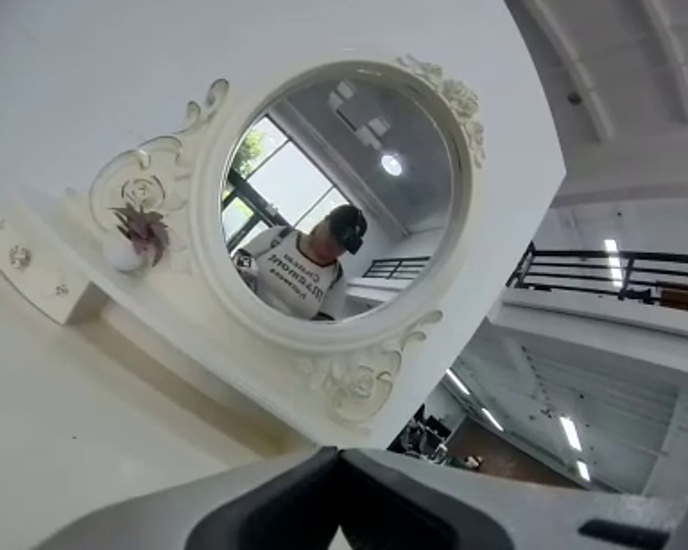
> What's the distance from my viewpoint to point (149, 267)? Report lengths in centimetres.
37 centimetres
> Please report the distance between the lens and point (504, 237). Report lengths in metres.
0.69 metres
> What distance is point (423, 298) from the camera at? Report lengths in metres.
0.54 metres
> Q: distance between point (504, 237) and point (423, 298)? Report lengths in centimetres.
35 centimetres
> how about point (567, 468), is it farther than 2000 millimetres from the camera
Yes
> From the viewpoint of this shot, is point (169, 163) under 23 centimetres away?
No
